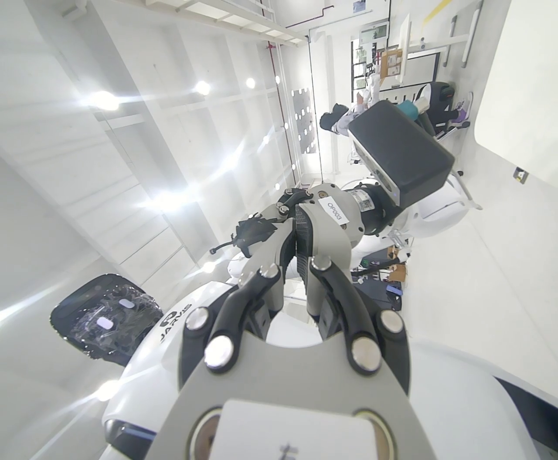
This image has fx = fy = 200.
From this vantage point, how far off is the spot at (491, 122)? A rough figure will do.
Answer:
roughly 0.4 m
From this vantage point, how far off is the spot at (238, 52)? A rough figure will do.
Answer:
roughly 4.2 m
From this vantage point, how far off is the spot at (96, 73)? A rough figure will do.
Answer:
roughly 2.6 m
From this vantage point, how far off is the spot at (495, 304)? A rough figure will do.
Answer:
roughly 1.4 m
